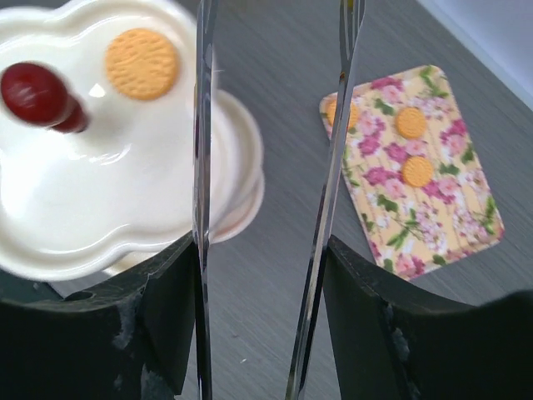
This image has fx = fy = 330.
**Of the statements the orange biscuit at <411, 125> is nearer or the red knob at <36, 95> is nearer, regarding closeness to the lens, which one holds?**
the red knob is nearer

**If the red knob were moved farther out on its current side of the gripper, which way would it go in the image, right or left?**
left

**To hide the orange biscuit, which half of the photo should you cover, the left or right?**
right

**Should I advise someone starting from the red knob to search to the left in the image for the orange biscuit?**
no

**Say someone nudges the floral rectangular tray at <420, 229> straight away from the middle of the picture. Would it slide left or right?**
right

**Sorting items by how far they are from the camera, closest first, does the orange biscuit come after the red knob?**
yes

